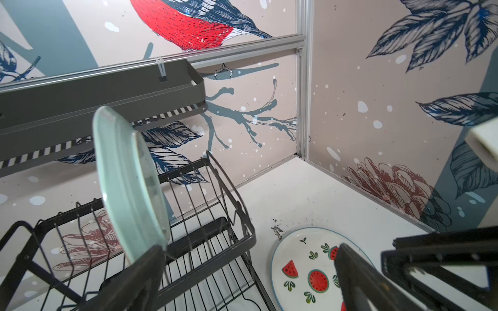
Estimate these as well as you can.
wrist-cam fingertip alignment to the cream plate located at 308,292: 12.0 cm to the right and 29.2 cm down
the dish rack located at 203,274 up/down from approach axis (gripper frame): 9.8 cm down
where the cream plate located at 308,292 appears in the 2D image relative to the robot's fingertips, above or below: below
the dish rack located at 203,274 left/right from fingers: 4.4 cm to the left
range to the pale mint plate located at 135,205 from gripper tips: 10.7 cm
